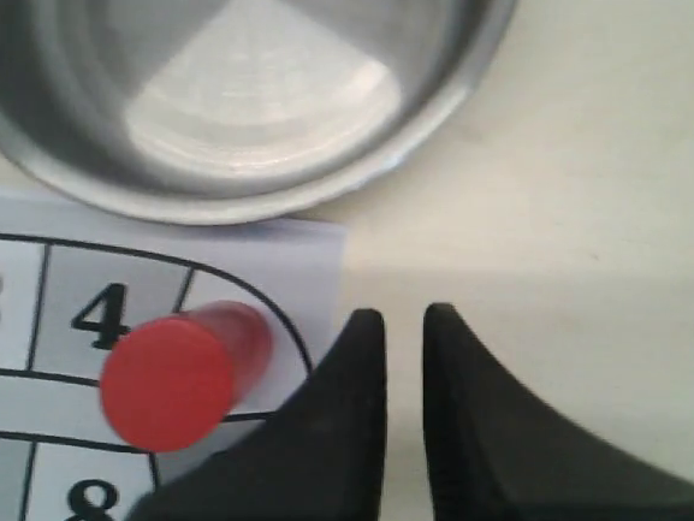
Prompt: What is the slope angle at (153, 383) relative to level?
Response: ~0 deg.

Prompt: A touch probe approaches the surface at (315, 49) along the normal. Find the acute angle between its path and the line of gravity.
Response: ~0 deg.

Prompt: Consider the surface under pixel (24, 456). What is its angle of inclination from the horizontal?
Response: ~0 deg.

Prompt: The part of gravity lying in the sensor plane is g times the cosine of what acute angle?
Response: ~87 deg.

